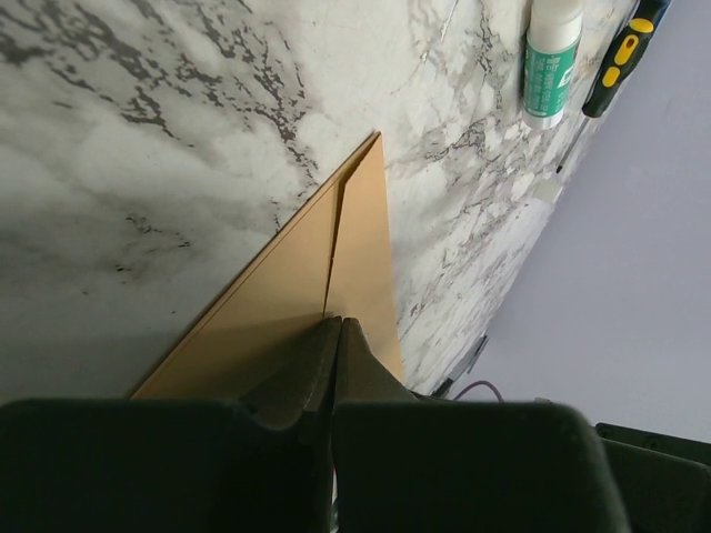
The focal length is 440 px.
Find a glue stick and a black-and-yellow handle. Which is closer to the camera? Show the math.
Glue stick: at (557, 19), depth ≈ 15.2 cm
Black-and-yellow handle: at (623, 56), depth ≈ 35.1 cm
Depths: 15.2 < 35.1
Closer: glue stick
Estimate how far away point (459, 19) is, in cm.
11.9
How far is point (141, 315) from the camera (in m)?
0.077
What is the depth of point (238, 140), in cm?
7.5
